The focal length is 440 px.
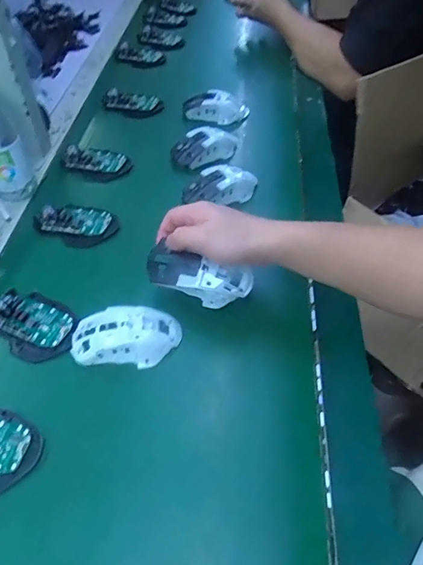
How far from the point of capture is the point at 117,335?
0.458m

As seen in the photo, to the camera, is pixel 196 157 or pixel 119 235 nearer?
pixel 119 235

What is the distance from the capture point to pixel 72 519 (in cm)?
37.2

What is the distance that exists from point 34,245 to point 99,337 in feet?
0.711

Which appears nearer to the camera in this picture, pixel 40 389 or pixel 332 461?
pixel 332 461

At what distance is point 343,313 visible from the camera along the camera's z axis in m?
0.498

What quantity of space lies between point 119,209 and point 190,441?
35.0cm

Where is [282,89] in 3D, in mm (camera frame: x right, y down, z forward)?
(142, -388, 891)

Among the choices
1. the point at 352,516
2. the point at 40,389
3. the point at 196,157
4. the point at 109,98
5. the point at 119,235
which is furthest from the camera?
the point at 109,98

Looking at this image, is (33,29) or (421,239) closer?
(421,239)

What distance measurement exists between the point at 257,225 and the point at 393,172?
567 millimetres

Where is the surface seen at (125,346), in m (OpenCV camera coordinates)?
(-0.090, 0.066, 0.463)

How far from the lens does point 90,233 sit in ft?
1.963

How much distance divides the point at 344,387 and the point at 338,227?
16.1cm

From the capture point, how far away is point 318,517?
37.4cm

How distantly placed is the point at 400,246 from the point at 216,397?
23.2 cm

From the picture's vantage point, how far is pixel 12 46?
0.604 m

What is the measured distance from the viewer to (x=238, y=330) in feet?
1.650

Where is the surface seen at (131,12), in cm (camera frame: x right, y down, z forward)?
(-21.1, -70.7, 116.5)

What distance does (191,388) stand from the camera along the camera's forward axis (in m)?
0.458

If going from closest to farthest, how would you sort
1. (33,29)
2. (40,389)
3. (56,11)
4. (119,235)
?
1. (40,389)
2. (119,235)
3. (33,29)
4. (56,11)

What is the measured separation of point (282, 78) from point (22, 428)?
2.672 ft

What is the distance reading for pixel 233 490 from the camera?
0.394 meters
